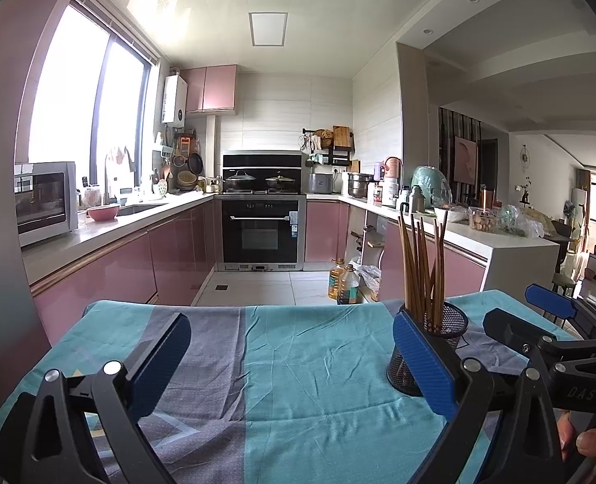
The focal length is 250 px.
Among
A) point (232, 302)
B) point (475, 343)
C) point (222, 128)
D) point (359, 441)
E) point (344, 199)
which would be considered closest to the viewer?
point (359, 441)

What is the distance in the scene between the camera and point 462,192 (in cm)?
312.0

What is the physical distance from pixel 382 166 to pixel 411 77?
83.3cm

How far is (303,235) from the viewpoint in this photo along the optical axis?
2.50 m

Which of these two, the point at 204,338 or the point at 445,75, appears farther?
the point at 445,75

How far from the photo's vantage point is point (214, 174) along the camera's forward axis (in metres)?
2.70

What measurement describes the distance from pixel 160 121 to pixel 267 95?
4.197 ft

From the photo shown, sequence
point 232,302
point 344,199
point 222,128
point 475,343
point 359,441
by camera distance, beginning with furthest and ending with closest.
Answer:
point 222,128 → point 344,199 → point 232,302 → point 475,343 → point 359,441

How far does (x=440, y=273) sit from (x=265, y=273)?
2.28 m

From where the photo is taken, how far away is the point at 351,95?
8.796 feet

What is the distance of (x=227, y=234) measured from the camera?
7.906ft

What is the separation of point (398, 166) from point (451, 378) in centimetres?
192.4

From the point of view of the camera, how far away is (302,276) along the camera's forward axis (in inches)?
97.35

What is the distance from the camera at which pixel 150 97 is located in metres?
1.79

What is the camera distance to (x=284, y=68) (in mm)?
2373

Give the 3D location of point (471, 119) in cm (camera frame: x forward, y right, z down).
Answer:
(290.0, 272.6, -191.8)

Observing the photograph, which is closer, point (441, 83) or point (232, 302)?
point (232, 302)

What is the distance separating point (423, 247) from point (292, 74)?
3.02 m

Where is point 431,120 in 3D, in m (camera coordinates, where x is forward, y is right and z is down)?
(2.824, 1.849, -1.672)

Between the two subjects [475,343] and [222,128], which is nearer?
[475,343]

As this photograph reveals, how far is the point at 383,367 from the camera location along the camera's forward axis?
29.8 centimetres

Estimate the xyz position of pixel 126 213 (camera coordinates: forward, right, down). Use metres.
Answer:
(1.269, -1.038, -0.172)

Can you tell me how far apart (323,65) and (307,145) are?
0.99 meters
